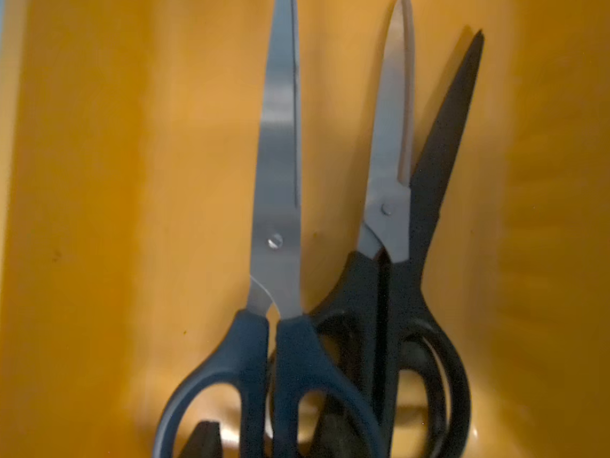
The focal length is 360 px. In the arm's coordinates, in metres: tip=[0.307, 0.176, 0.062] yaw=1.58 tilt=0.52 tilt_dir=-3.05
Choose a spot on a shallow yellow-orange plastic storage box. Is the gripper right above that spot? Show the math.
Shallow yellow-orange plastic storage box: at (579, 277)
Where the gripper would land: (263, 432)
Gap right in the image ≈ 0.098 m
Gap up in the image ≈ 0.037 m
Image right, in the arm's axes = (cos(yaw), sin(yaw)) = (cos(1.58), sin(1.58)) = (-0.009, 1.000)
Image up, in the arm's axes = (-sin(yaw), cos(yaw)) = (-1.000, -0.009)
Move = gap right × image right + gap up × image up = 0.098 × (-0.009, 1.000) + 0.037 × (-1.000, -0.009) = (-0.038, 0.098) m
New position = tip + move = (0.307, 0.176) + (-0.038, 0.098) = (0.269, 0.274) m
Distance to move = √((-0.038)² + 0.098²) = 0.105 m
Lined up (within 0.02 m)? 0.105 ≥ 0.02, so no
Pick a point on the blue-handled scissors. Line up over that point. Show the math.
Blue-handled scissors: at (305, 369)
Where the gripper would land: (263, 432)
Gap right in the image ≈ 0.010 m
Gap up in the image ≈ 0.019 m
Image right, in the arm's axes = (cos(yaw), sin(yaw)) = (cos(1.58), sin(1.58)) = (-0.009, 1.000)
Image up, in the arm's axes = (-sin(yaw), cos(yaw)) = (-1.000, -0.009)
Move = gap right × image right + gap up × image up = 0.010 × (-0.009, 1.000) + 0.019 × (-1.000, -0.009) = (-0.019, 0.010) m
New position = tip + move = (0.307, 0.176) + (-0.019, 0.010) = (0.288, 0.186) m
Distance to move = √((-0.019)² + 0.010²) = 0.021 m
Lined up to begin with (within 0.02 m)? 0.021 ≥ 0.02, so no
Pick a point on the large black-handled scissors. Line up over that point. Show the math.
Large black-handled scissors: at (372, 313)
Where the gripper would land: (263, 432)
Gap right in the image ≈ 0.037 m
Gap up in the image ≈ 0.025 m
Image right, in the arm's axes = (cos(yaw), sin(yaw)) = (cos(1.58), sin(1.58)) = (-0.009, 1.000)
Image up, in the arm's axes = (-sin(yaw), cos(yaw)) = (-1.000, -0.009)
Move = gap right × image right + gap up × image up = 0.037 × (-0.009, 1.000) + 0.025 × (-1.000, -0.009) = (-0.025, 0.037) m
New position = tip + move = (0.307, 0.176) + (-0.025, 0.037) = (0.282, 0.213) m
Distance to move = √((-0.025)² + 0.037²) = 0.045 m
Lined up to begin with (within 0.02 m)? 0.045 ≥ 0.02, so no
